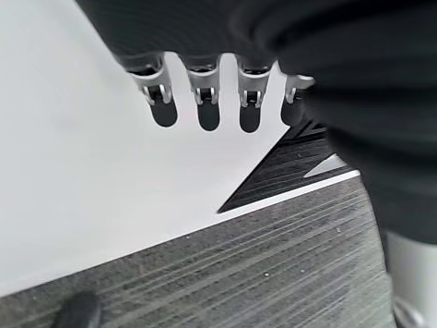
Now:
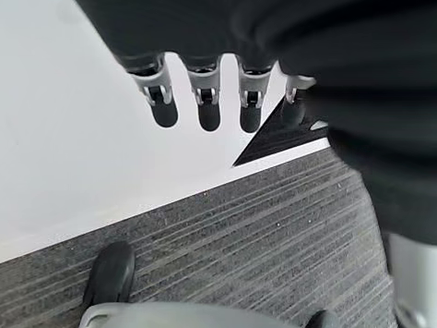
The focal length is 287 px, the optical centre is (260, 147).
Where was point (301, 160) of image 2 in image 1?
[298, 199]
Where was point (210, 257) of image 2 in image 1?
[187, 311]
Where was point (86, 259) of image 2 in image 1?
[49, 310]
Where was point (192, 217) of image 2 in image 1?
[171, 264]
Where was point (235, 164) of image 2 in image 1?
[223, 207]
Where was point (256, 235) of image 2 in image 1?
[241, 286]
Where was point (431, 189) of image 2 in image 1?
on the gripper
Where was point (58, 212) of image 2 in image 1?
[17, 263]
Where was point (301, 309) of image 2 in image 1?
out of view
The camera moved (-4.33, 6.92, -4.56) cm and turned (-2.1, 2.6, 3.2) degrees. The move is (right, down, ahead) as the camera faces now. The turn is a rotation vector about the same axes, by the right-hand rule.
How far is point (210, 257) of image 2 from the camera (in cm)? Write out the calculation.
Match in image 1: (187, 311)
Lens distortion: small
Without the rotation = (187, 311) rotated by (2.1, -2.6, -3.2) degrees = (184, 303)
Shift in y = 303 − 257 = 46 px
Pixels from centre = 303 − 147 = 156 px
Depth = (focal length × move down − pixels from centre × move ahead) ÷ shift = (287 × 6.92 − 156 × (-4.56)) ÷ 46 = (1986.04 − (-711.36)) ÷ 46 = 2697.4 ÷ 46 = 58.6 cm
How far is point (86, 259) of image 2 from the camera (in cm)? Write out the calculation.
Match in image 1: (49, 310)
Lens distortion: small
Without the rotation = (49, 310) rotated by (2.1, -2.6, -3.2) degrees = (42, 314)
Shift in y = 314 − 259 = 55 px
Pixels from centre = 314 − 147 = 167 px
Depth = (focal length × move down − pixels from centre × move ahead) ÷ shift = (287 × 6.92 − 167 × (-4.56)) ÷ 55 = (1986.04 − (-761.52)) ÷ 55 = 2747.56 ÷ 55 = 50.0 cm
